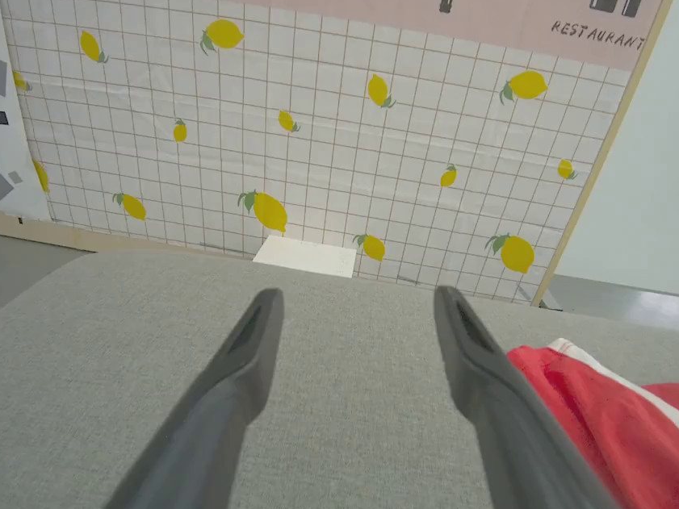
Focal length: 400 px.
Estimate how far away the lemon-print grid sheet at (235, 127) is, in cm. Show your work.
Real span ≈ 124.2 cm
Edge pixels: (19, 90), (582, 187)
Apparent span = √((582 − 19)² + (187 − 90)²) = 571 px
Depth = focal length × real span ÷ apparent span = 400 × 124.2 ÷ 571 = 87.0 cm
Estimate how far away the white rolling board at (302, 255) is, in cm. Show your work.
Real span ≈ 21.9 cm
Edge pixels: (261, 248), (353, 264)
Apparent span = √((353 − 261)² + (264 − 248)²) = 93 px
Depth = focal length × real span ÷ apparent span = 400 × 21.9 ÷ 93 = 94.2 cm
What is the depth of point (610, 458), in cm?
23.9
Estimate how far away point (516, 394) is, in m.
0.08
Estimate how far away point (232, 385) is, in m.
0.08
